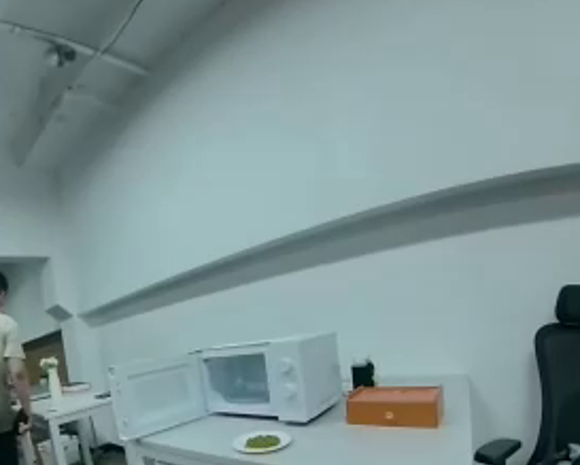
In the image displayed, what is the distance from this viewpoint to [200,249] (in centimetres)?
190.3

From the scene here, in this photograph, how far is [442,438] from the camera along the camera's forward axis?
64.5 cm

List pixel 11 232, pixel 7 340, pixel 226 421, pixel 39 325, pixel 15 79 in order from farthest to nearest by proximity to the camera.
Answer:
pixel 39 325 > pixel 11 232 > pixel 15 79 > pixel 7 340 > pixel 226 421

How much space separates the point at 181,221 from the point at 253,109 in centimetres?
78.1

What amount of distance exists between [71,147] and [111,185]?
35.50 inches

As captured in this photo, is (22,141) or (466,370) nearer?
(466,370)

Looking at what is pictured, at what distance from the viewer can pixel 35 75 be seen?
82.41 inches

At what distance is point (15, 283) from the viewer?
354.0 cm

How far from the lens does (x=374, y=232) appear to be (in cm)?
159.8

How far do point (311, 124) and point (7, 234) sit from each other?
8.919 feet

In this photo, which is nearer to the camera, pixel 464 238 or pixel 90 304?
pixel 464 238

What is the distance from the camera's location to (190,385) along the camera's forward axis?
1.006m

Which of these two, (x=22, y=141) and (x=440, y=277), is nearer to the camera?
(x=440, y=277)

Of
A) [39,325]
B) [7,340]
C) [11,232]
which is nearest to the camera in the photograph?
[7,340]

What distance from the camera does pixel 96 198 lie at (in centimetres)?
256.2

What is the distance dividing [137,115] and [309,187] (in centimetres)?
159.0

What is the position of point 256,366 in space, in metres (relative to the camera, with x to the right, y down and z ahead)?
(-0.102, 0.455, 1.058)

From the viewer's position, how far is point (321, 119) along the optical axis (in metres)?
1.649

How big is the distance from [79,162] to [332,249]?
2.565 metres

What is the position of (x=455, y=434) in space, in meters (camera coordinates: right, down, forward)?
(0.418, 0.419, 0.657)

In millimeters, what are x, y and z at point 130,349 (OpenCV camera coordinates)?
(-1319, 934, 2354)

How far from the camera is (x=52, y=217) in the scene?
9.153ft

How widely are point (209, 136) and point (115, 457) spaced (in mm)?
2900
